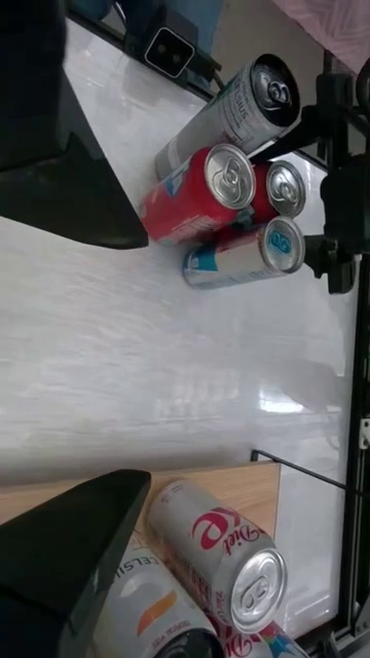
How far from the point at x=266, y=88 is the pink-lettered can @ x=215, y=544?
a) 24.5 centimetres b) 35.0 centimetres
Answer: b
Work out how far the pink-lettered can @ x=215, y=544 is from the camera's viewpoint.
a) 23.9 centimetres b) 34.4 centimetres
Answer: a
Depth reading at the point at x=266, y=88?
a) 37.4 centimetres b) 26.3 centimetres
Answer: b
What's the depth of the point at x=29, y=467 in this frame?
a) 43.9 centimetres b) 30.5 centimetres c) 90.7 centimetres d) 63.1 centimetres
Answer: b
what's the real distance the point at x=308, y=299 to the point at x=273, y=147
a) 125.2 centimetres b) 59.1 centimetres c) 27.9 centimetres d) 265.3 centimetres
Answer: c
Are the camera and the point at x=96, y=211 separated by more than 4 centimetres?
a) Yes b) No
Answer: a
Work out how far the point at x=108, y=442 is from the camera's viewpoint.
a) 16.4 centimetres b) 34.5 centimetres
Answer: b
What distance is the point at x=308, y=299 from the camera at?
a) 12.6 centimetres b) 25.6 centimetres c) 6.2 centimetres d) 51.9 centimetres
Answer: d
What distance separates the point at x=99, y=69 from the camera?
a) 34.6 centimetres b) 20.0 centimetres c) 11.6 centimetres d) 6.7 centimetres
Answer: a
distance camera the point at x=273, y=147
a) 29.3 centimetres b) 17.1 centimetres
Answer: a
